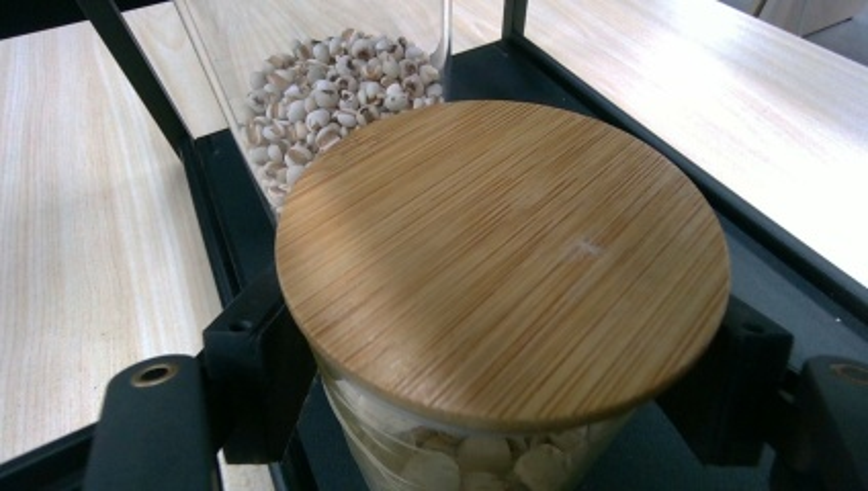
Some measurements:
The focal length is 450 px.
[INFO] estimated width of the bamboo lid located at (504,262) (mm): 69
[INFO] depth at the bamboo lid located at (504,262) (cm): 7
